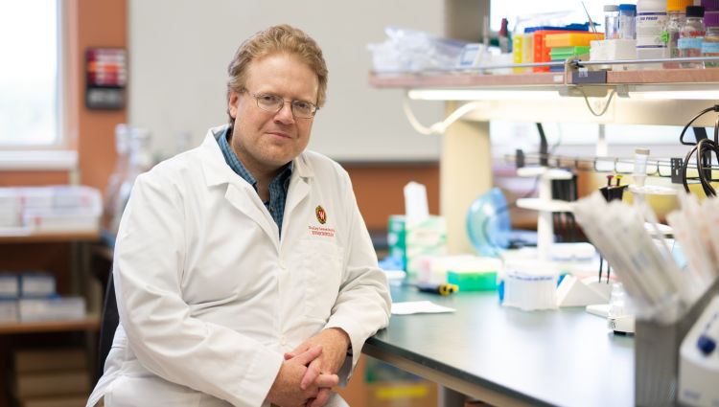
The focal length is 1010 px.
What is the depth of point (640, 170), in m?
2.402
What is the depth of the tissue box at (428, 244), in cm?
304.9
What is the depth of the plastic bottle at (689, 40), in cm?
209.8
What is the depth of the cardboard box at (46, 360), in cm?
412.9
